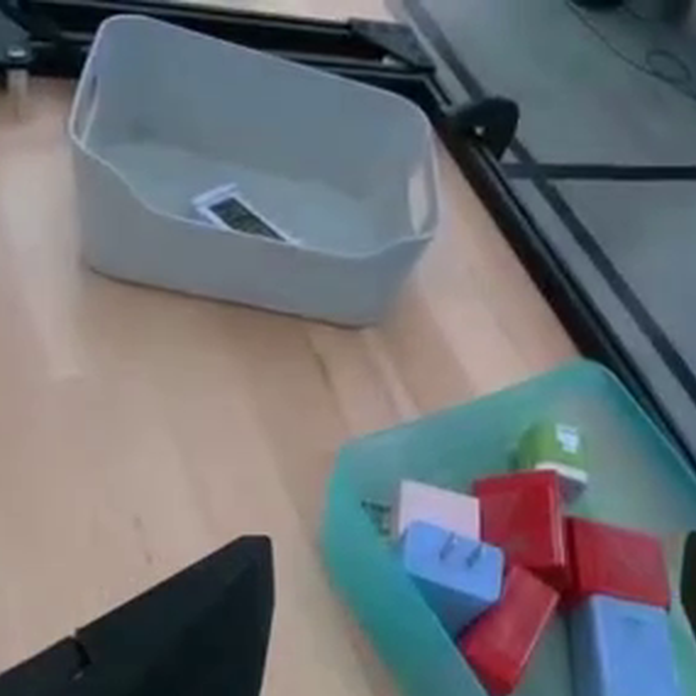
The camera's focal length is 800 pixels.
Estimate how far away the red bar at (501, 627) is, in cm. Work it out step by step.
Physical size ~ 2.6 cm
Endpoints: (483, 615), (533, 650)
Apparent size = sqrt((533 - 483)**2 + (650 - 615)**2) = 61 px
Distance = focal length * physical size / apparent size = 800 * 2.6 / 61 = 34.1 cm
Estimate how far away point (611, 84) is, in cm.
286.8
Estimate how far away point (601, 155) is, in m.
2.542
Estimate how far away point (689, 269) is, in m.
2.323
